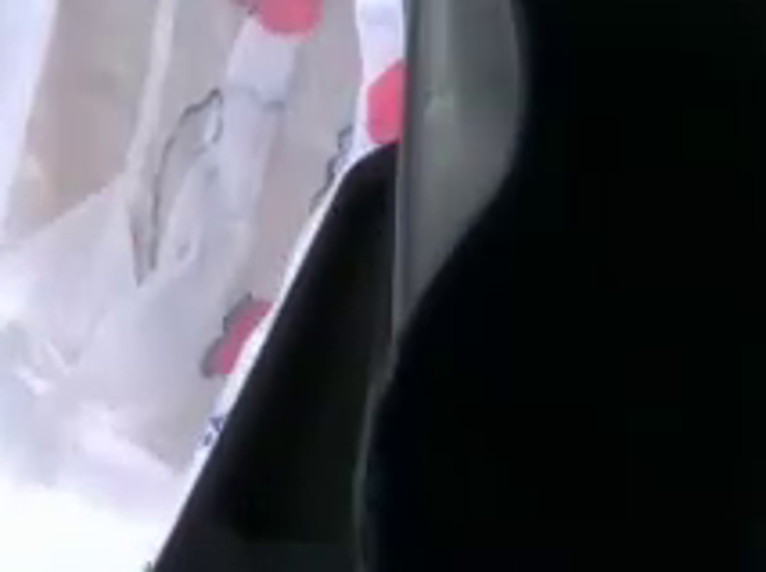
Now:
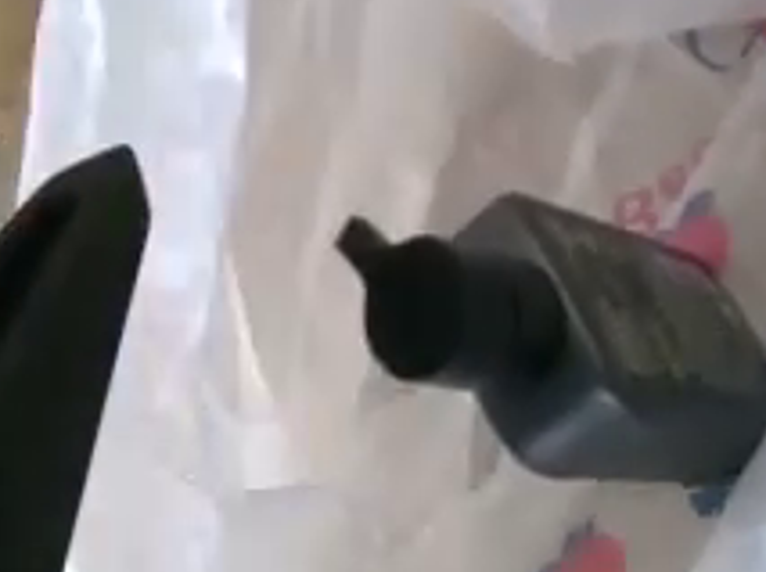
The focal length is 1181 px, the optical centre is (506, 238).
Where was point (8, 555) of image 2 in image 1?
on the gripper
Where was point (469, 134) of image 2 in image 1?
out of view
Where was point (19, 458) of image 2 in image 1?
on the gripper
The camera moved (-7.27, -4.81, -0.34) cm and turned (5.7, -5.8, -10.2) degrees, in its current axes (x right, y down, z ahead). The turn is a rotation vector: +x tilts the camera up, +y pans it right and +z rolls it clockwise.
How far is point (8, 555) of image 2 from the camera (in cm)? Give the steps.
In image 1: it moves with the camera, so can't triangulate
Estimated depth: about 9.2 cm
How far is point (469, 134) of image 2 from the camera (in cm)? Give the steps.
In image 1: out of view, so can't triangulate
Estimated depth: about 42.3 cm
